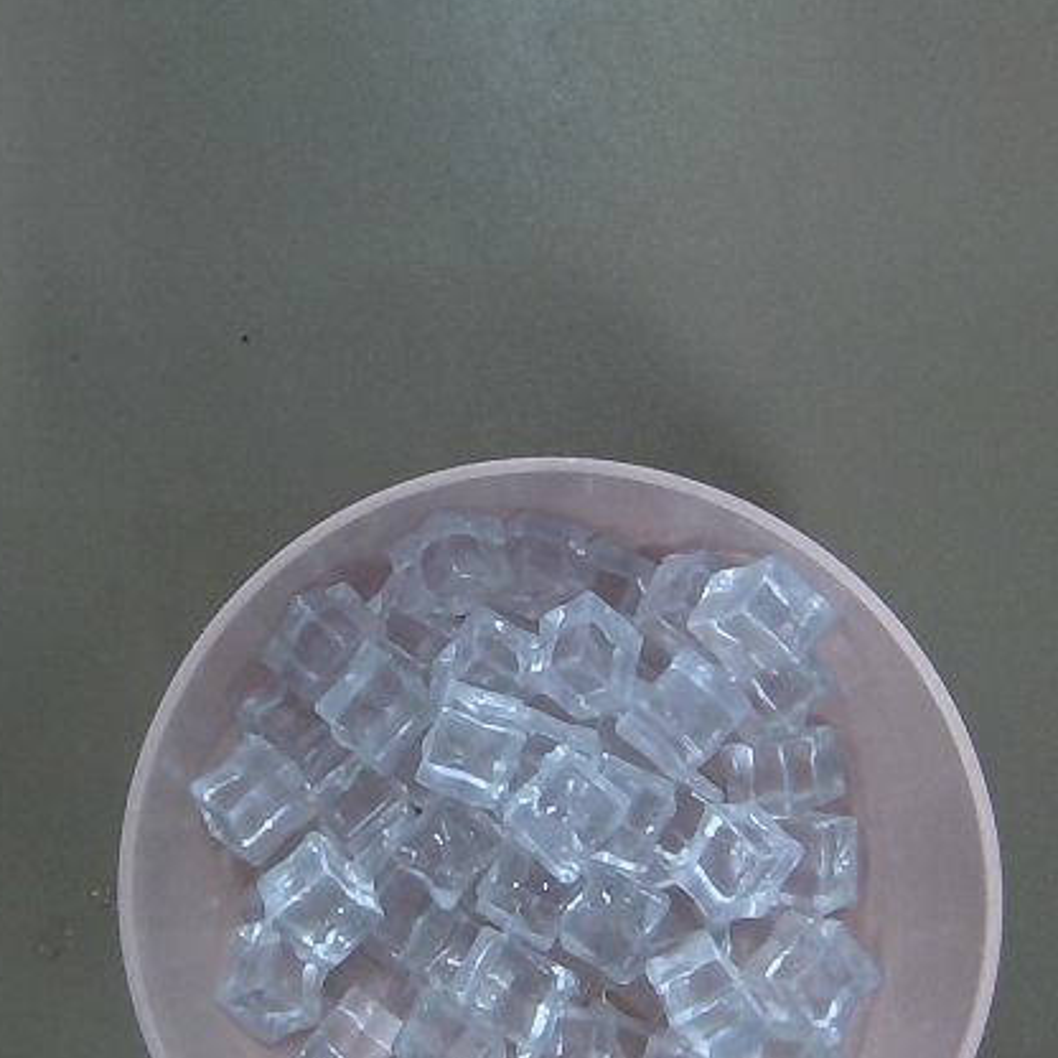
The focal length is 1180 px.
How wide do my fingers need to spread to hold the ice at pixel (321, 904) (cm)?
=> Approximately 2.5 cm.
Give me the range from the camera to the ice at pixel (321, 904). (in cm)
=> Approximately 29.8 cm.
